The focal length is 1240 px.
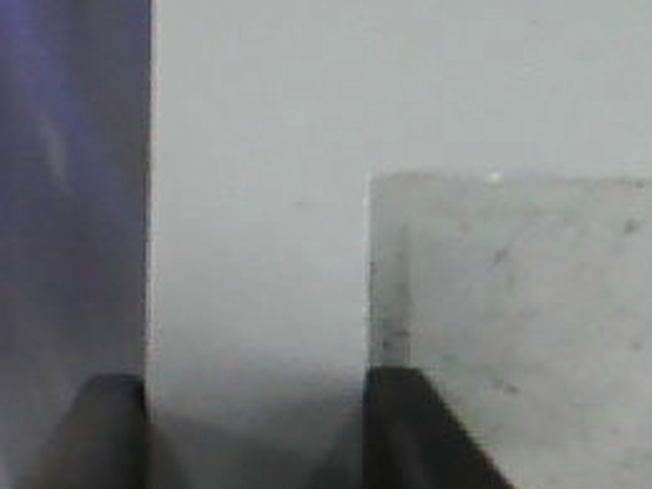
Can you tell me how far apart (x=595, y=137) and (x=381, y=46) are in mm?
22

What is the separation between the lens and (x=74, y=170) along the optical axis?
0.880ft

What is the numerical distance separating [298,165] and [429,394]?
2.5 centimetres

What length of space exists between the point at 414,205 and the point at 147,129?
148 mm

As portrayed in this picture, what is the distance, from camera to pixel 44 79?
10.52 inches

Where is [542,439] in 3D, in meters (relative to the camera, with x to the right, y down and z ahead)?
(0.022, 0.020, 0.129)

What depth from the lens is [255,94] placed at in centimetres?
11.8

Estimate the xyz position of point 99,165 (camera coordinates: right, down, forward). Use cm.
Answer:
(-5.0, -1.7, 27.0)

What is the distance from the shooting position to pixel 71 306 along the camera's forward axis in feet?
0.87

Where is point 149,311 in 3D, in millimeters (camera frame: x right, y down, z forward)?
(-17, 6, 116)

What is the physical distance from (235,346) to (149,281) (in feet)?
0.04

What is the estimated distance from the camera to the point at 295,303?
117 mm

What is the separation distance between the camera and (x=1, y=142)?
0.27 m

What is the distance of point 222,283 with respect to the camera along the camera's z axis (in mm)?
117

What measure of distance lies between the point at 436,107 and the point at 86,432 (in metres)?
0.04

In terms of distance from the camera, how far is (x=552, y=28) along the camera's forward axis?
0.12m

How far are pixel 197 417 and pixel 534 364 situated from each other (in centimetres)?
3.5

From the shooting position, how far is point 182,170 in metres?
0.12
